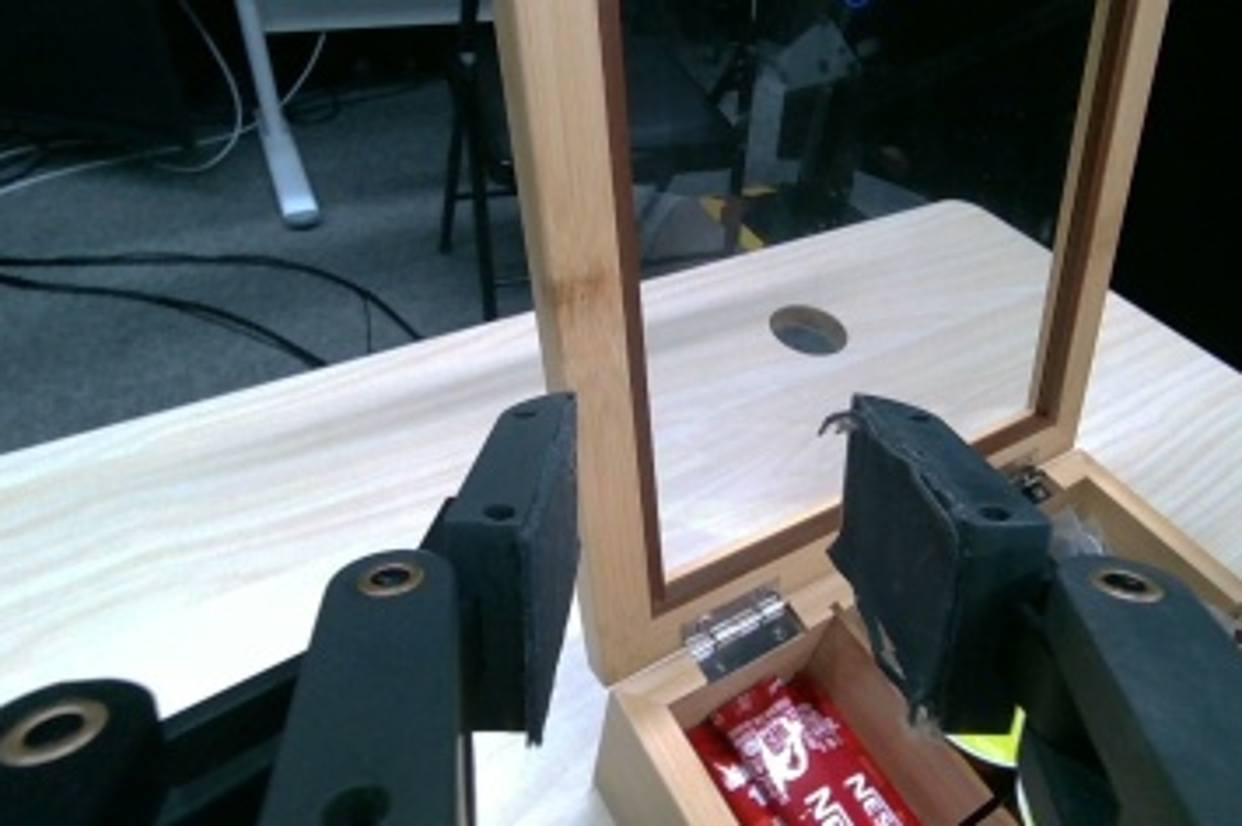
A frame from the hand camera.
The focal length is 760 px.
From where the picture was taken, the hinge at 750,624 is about twenty-four centimetres away.
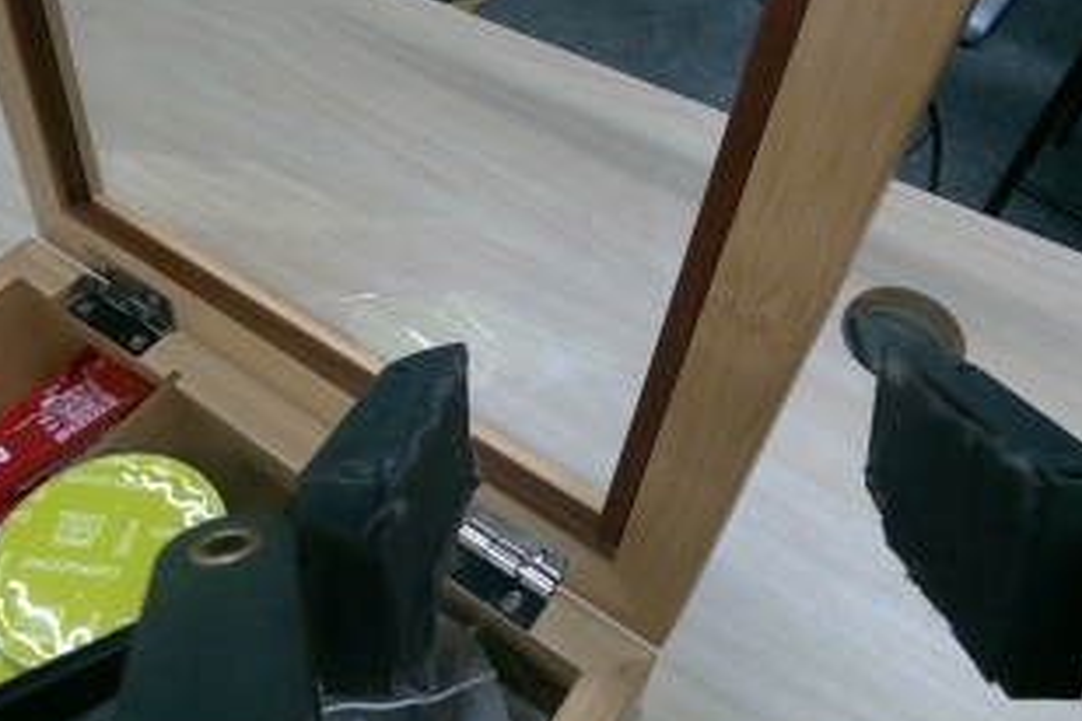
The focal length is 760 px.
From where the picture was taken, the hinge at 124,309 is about twenty-two centimetres away.
